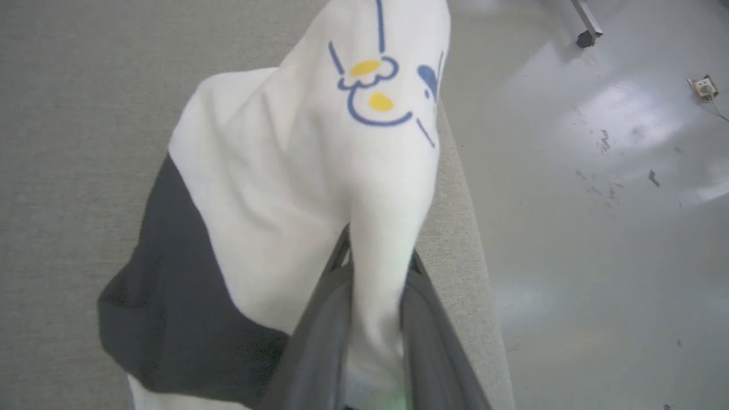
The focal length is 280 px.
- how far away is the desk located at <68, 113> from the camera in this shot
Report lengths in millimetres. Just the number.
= 163
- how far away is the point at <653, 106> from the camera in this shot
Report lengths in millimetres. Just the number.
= 934
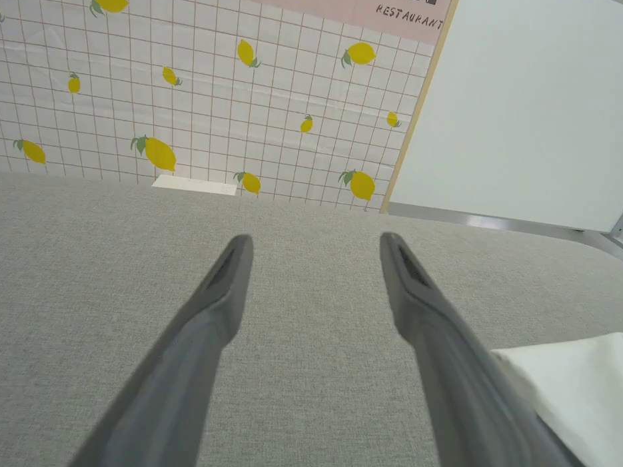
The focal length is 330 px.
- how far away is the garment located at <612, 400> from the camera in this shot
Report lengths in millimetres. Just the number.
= 276
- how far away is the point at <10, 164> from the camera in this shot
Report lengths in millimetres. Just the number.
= 886
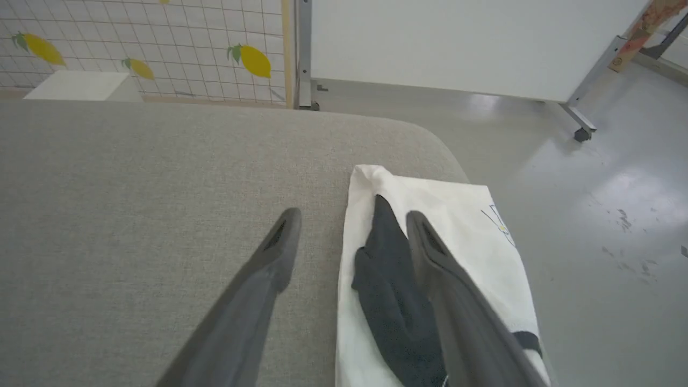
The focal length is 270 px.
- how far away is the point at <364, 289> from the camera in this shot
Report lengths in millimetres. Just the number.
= 170
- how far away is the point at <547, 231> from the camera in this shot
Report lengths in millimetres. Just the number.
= 738
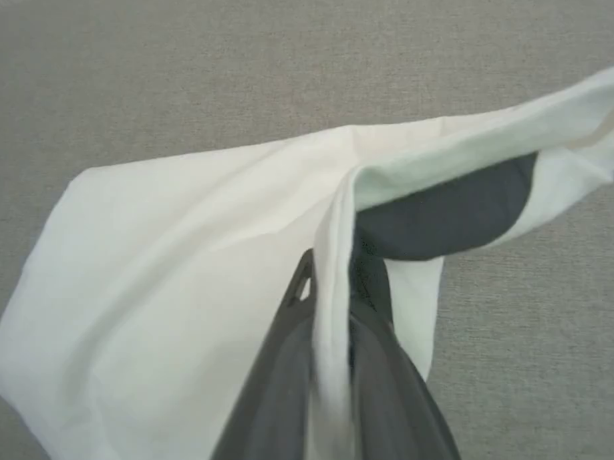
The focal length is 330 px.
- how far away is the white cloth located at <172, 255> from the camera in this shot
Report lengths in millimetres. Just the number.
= 187
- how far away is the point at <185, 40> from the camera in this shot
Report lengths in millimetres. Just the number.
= 267
